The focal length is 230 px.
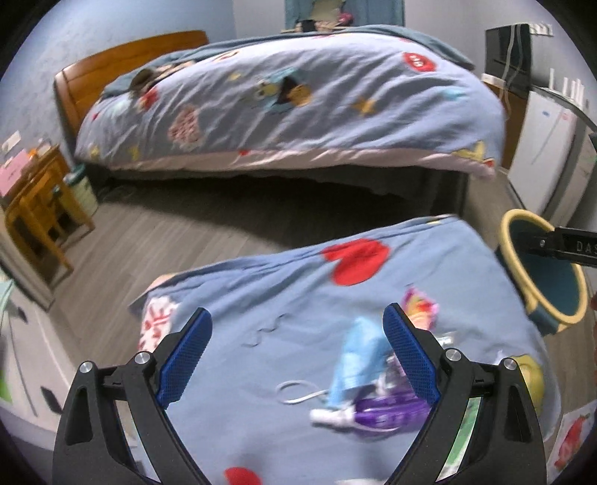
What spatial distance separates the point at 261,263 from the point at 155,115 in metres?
0.745

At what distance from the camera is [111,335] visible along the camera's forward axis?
0.463 meters

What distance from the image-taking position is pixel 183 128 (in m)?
0.585

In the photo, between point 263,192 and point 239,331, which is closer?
point 239,331

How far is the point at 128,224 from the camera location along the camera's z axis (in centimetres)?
80.0

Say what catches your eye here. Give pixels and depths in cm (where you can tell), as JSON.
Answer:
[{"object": "light-blue face mask", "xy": [355, 362], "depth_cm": 17.7}, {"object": "pink wrapper", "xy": [420, 310], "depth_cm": 21.7}, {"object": "wooden stool", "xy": [37, 224]}, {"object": "bin", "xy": [541, 269]}, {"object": "strawberry-print sheet", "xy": [571, 437]}, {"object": "purple wrapper", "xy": [388, 410], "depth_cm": 15.2}]

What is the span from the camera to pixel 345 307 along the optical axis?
251 millimetres

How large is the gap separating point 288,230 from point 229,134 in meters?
0.327

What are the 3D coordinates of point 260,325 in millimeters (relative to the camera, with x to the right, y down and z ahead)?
(-42, 87, 243)

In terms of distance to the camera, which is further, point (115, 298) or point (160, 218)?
point (160, 218)

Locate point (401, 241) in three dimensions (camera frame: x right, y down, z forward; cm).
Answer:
(14.6, -0.8, 30.5)

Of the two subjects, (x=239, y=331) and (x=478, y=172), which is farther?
(x=478, y=172)

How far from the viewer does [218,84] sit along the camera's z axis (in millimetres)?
492

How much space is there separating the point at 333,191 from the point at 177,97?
63.3cm

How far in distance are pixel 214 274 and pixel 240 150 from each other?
0.401 m

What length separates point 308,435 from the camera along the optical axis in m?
0.161

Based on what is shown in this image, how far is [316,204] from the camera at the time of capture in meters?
0.752

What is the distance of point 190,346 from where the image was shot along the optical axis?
3.23 inches
